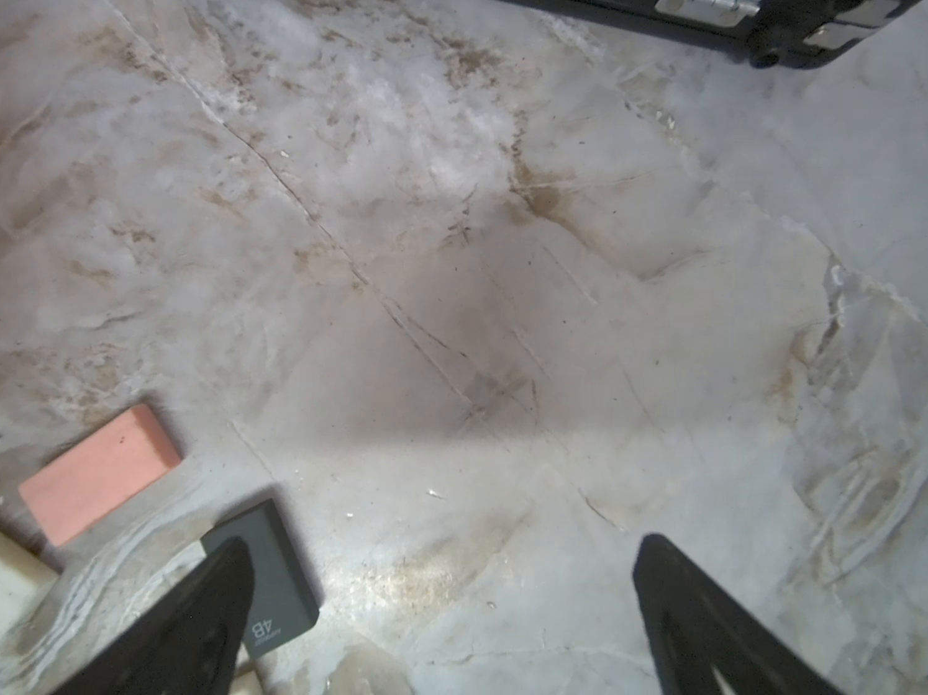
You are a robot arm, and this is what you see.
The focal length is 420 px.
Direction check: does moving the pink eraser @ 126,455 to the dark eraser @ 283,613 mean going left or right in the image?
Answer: Right.
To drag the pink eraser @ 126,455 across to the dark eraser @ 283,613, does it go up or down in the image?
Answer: Down.
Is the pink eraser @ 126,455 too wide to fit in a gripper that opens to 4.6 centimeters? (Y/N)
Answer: N.
